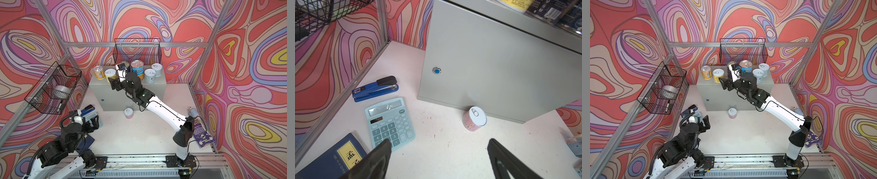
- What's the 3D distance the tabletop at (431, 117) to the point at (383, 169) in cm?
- 31.2 centimeters.
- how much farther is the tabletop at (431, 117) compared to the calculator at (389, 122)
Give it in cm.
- 7.1 centimeters.
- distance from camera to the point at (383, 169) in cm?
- 8.7 centimeters.
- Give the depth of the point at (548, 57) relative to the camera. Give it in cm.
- 24.0 centimeters.
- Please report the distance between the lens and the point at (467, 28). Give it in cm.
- 21.1 centimeters.
